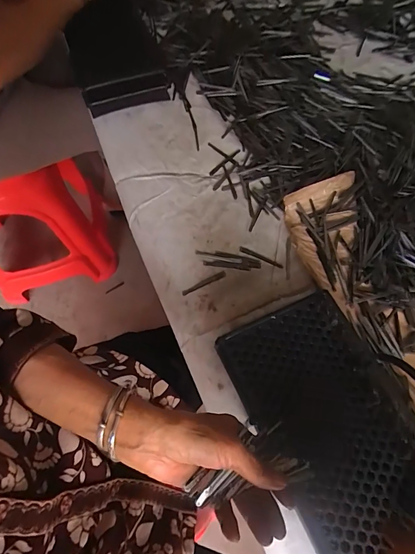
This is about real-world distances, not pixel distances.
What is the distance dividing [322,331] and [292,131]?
1.191 ft

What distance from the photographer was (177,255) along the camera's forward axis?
0.518 metres

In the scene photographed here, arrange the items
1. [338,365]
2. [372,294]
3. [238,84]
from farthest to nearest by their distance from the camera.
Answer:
[238,84] → [372,294] → [338,365]

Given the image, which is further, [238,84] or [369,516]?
[238,84]

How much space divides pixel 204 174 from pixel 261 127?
132 mm

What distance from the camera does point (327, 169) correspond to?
0.571 m

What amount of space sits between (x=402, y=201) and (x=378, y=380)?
288 millimetres

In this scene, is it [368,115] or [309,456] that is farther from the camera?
[368,115]

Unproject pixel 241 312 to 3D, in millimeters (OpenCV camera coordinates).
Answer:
(46, 49, 474)

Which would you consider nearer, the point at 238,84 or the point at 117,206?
the point at 238,84

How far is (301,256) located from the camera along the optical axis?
1.650 feet

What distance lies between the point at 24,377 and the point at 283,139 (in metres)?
0.519

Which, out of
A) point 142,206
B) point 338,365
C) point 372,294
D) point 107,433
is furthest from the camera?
point 142,206

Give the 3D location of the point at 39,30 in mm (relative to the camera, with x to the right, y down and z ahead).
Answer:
(-324, -474, 676)

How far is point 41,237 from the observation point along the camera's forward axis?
1283 millimetres

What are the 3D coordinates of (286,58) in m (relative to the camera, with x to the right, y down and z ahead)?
(0.146, -0.404, 0.657)

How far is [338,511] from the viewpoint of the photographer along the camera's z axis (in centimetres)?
31.9

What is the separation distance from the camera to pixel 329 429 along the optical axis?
349 millimetres

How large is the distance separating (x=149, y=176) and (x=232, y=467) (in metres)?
0.459

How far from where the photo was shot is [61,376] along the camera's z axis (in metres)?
0.314

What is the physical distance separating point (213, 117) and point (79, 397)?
1.751 feet

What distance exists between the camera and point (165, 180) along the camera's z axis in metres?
0.579

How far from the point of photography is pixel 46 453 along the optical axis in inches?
13.19
